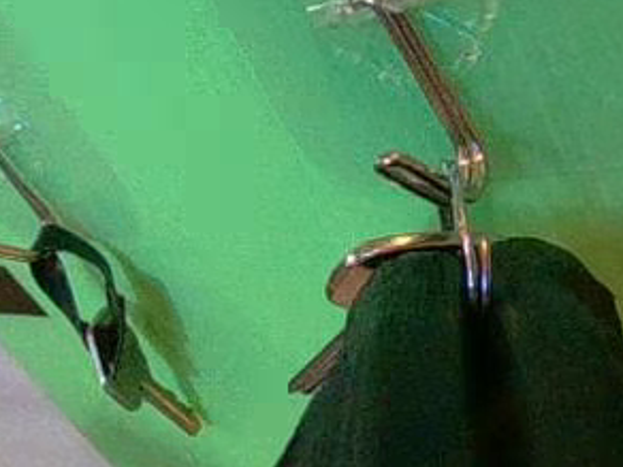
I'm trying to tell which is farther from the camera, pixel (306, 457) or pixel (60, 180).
pixel (60, 180)
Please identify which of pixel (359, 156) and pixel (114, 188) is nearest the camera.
pixel (359, 156)
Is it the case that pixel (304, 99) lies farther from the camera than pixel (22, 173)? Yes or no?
no
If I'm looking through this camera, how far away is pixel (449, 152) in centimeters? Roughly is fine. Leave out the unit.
10
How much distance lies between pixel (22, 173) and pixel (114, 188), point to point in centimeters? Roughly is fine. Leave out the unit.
3
